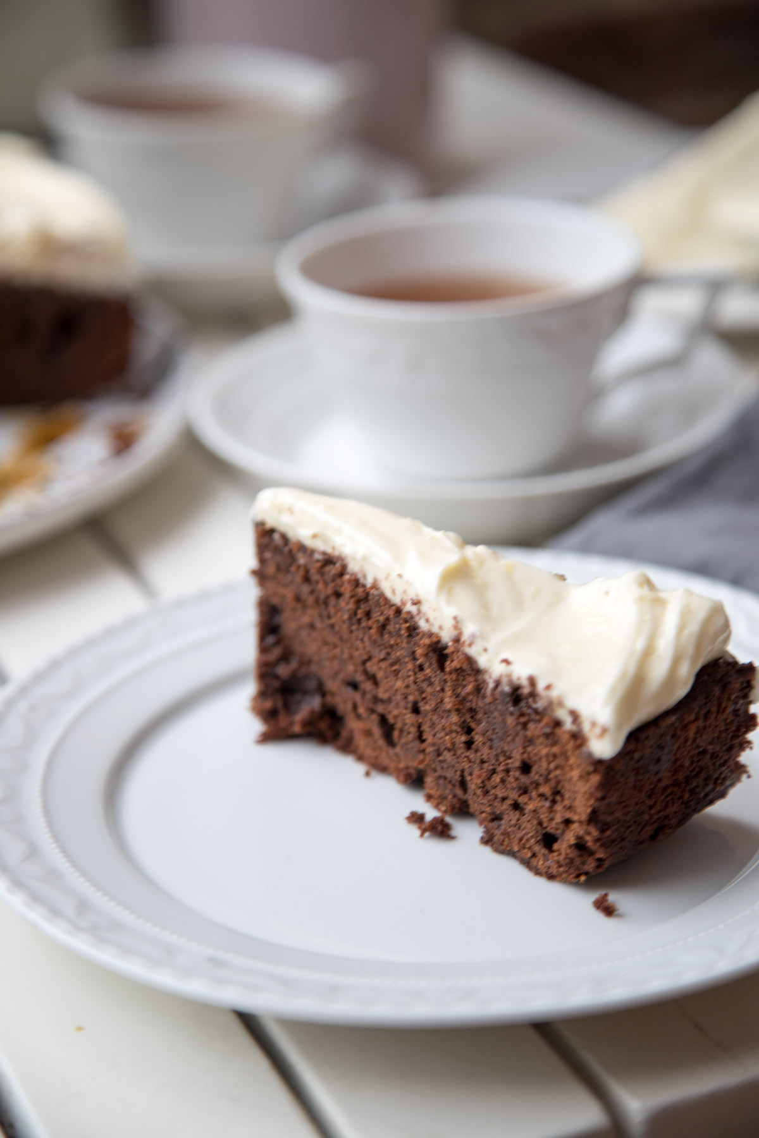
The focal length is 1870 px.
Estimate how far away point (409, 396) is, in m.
0.455
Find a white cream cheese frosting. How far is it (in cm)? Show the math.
Pixel: (522, 614)
Edges: (256, 502), (690, 683)
Size in the image = √((690 − 256)² + (683 − 502)²) = 470 px
True size ≈ 8.9 cm
Depth = focal length × true size / size in the image = 1870 × 8.9 / 470 = 35.4 cm
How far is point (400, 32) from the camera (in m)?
0.641
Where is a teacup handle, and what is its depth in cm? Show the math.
Pixel: (689, 329)
Edges: (604, 392), (719, 271)
Size in the image = √((719 − 604)² + (392 − 271)²) = 167 px
True size ≈ 4.4 cm
Depth = focal length × true size / size in the image = 1870 × 4.4 / 167 = 49.3 cm
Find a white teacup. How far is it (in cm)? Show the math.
Pixel: (461, 347)
Edges: (300, 320), (611, 330)
Size in the image = √((611 − 300)² + (330 − 320)²) = 311 px
True size ≈ 7.7 cm
Depth = focal length × true size / size in the image = 1870 × 7.7 / 311 = 46.3 cm
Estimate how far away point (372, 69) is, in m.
0.649
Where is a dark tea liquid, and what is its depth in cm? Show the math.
Pixel: (188, 102)
Edges: (81, 95), (293, 110)
Size in the image = √((293 − 81)² + (110 − 95)²) = 213 px
True size ≈ 7.2 cm
Depth = focal length × true size / size in the image = 1870 × 7.2 / 213 = 63.2 cm
